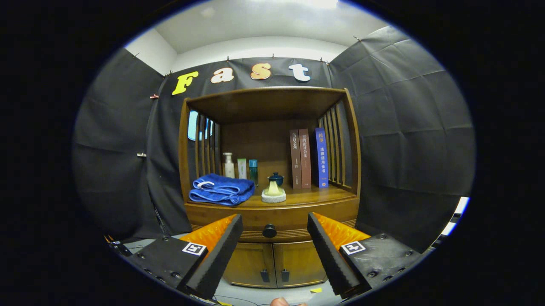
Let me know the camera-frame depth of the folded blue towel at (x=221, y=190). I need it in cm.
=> 38.1 centimetres.
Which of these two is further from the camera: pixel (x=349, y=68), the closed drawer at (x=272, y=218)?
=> Pixel (x=349, y=68).
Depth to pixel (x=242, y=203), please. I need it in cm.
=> 37.8 centimetres.
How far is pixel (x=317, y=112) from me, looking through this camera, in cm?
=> 58.9 centimetres.
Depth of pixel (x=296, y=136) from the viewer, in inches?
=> 21.5 inches.
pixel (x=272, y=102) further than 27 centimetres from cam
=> Yes.
